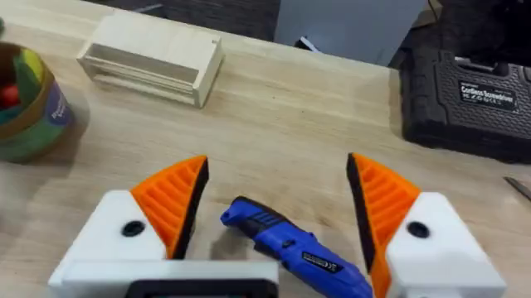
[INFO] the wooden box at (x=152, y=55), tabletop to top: 0.05 m.
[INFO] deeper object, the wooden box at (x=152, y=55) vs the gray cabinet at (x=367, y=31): The gray cabinet.
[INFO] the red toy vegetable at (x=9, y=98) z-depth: 0.39 m.
